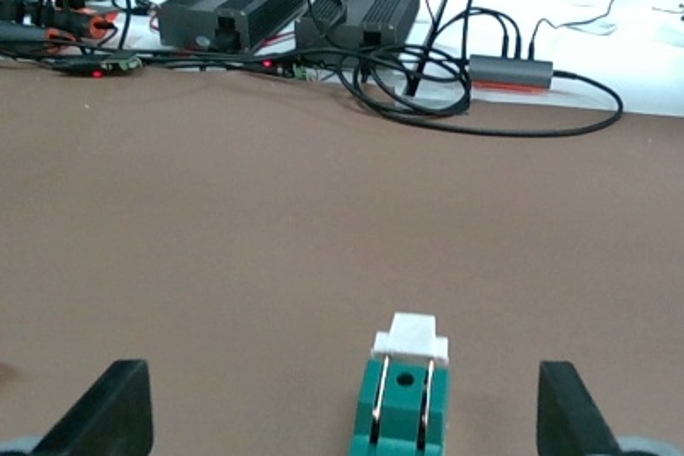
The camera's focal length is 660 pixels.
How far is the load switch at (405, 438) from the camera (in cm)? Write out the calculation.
Real size ≈ 4.3 cm
Edges: (352, 434), (444, 441)
Size in pixels = √((444 − 352)² + (441 − 434)²) = 92 px
Depth = focal length × real size ÷ size in pixels = 660 × 4.3 ÷ 92 = 30.8 cm
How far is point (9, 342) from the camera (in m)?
0.393
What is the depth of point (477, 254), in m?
0.482
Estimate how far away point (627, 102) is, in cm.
73.7
